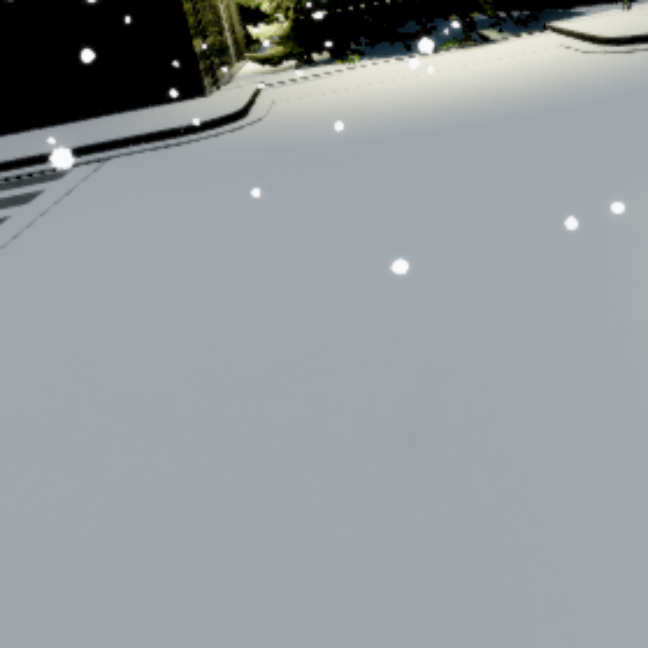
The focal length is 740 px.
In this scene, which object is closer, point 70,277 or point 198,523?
point 198,523

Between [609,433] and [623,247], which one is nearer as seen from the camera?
[609,433]

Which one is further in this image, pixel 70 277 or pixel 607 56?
pixel 607 56

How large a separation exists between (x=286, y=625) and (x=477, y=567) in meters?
0.79

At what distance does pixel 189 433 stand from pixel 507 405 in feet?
6.22

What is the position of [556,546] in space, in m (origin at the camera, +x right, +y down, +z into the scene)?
(0.98, 0.91, 3.14)

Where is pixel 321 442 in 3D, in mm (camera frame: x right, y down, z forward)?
(19, 615, 4231)

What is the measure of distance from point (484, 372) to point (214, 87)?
16.0 m

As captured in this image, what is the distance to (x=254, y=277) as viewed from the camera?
6.77 m

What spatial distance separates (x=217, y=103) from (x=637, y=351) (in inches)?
522

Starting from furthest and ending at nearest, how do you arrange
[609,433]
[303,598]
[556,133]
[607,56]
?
[607,56] → [556,133] → [609,433] → [303,598]

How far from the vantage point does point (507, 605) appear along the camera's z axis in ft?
9.73

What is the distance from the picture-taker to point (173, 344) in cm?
588

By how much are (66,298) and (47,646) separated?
174 inches

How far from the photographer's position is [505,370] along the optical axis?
4390 mm

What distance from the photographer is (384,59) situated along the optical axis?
60.7ft

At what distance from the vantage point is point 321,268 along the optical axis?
259 inches

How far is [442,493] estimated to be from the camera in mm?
3610

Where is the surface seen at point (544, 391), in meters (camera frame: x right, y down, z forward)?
(1.24, 0.36, 4.10)

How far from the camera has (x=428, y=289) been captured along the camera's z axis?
18.6 feet

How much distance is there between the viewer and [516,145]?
28.8 ft

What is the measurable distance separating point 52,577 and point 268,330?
2.28 metres

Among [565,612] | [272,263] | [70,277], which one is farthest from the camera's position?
[70,277]
